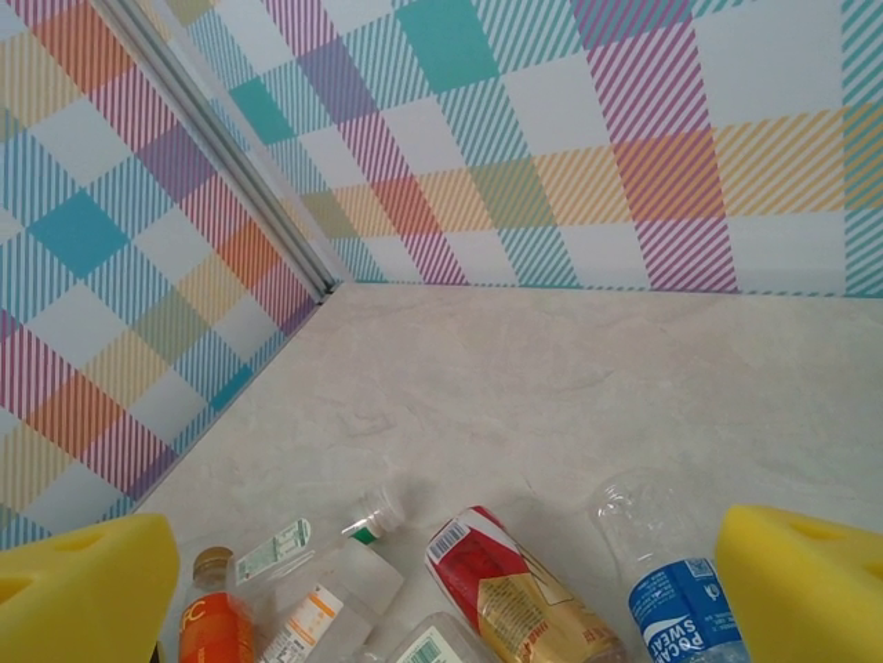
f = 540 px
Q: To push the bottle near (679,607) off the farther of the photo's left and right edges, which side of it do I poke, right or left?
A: right
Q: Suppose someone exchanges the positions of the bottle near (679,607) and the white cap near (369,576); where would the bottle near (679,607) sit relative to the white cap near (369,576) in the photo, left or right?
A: left
